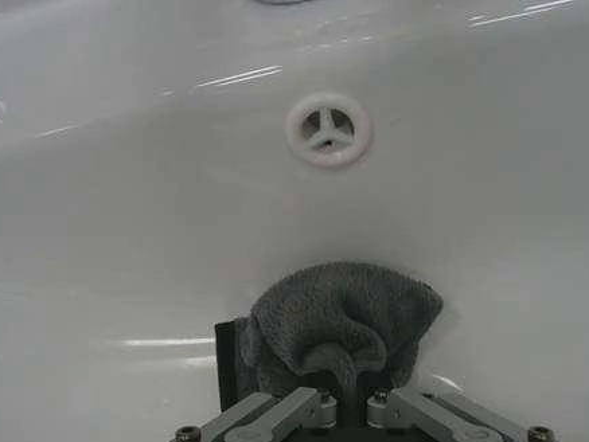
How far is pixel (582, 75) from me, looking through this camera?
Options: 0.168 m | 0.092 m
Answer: 0.168 m
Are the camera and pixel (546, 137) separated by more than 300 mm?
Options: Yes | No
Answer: No
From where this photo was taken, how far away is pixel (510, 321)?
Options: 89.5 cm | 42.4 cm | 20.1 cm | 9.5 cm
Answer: 20.1 cm
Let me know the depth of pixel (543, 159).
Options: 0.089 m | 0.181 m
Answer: 0.181 m
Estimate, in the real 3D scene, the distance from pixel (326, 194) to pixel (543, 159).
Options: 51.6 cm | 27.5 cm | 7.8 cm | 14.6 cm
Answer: 7.8 cm
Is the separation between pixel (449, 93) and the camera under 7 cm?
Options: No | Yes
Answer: No
